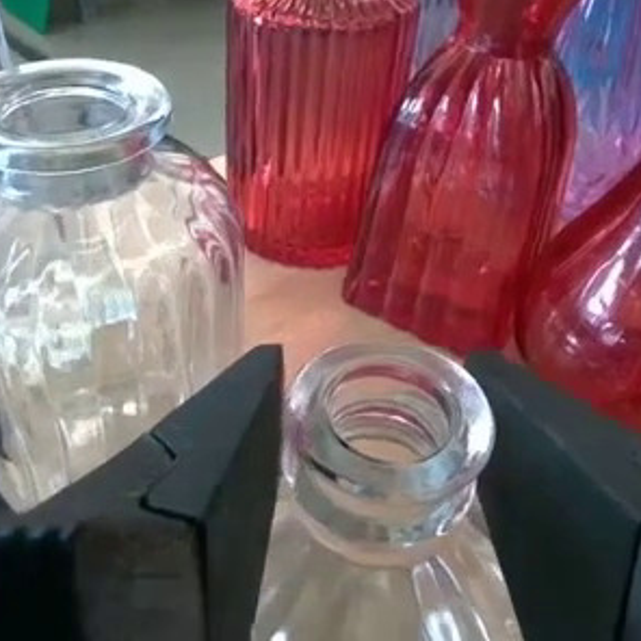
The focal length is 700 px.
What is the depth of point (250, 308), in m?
0.22
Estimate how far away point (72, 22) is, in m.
3.17
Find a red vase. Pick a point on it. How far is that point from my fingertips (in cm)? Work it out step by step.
Where the fingertips would meet: at (383, 380), depth ≈ 11.0 cm
Red vase: at (479, 144), depth ≈ 18.4 cm
Forward = object depth - fingertip depth = 18.4 - 11.0 = 7.4 cm
Right of the fingertips ≈ 3.2 cm
Down from the fingertips ≈ -4.9 cm
Total distance = √(forward² + right² + down²) = √(7.4² + 3.2² + (-4.9)²) = 9.4 cm
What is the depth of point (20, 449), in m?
0.12
